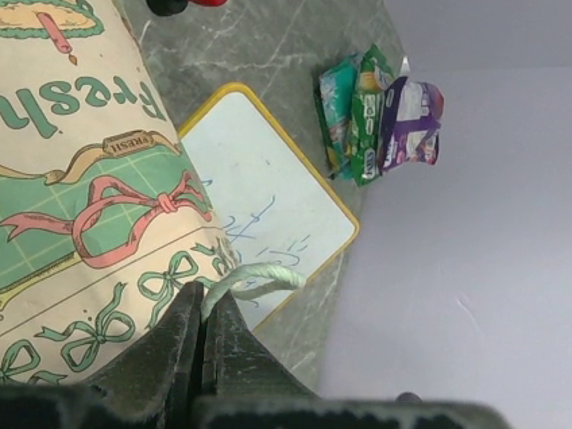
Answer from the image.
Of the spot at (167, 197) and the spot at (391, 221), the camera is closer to the spot at (167, 197).
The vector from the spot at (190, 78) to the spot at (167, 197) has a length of 36.1cm.
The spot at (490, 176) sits 97.1cm from the camera.
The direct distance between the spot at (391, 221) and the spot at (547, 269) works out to 27.0cm.
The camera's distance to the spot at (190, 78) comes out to 55.3cm.
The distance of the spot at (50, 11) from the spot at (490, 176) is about 87.5cm.
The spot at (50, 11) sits 22.9cm from the camera.
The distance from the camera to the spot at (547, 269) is 87.0cm.
